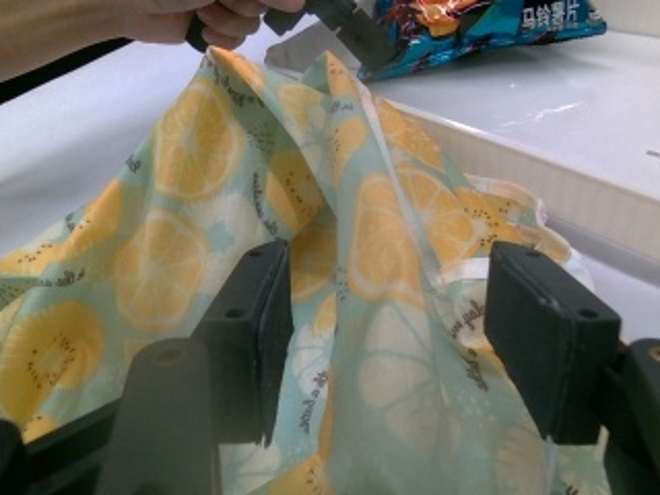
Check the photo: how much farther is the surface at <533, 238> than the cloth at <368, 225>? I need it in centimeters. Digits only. 4.2
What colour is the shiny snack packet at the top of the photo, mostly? Mostly blue
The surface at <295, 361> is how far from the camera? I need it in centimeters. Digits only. 19.9
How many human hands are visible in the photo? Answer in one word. One
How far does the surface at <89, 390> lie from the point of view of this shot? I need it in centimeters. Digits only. 17.4
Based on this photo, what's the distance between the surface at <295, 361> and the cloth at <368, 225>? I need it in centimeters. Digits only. 9.0
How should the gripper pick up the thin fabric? Pinch a raised fold gently
